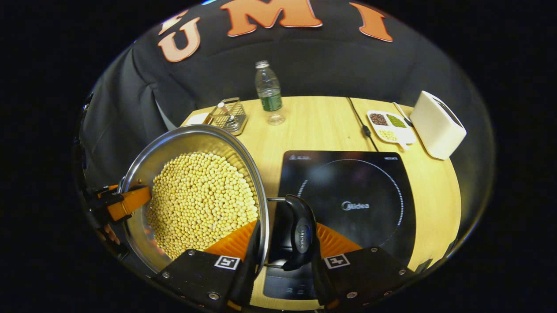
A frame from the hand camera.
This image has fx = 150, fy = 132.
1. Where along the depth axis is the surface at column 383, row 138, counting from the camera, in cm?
28.1 cm
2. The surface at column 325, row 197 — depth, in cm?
22.0 cm
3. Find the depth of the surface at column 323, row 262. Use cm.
5.8 cm
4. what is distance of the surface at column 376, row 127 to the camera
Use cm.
30.9 cm
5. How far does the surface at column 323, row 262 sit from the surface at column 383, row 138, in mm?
351 mm
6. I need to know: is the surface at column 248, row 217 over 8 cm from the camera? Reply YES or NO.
YES
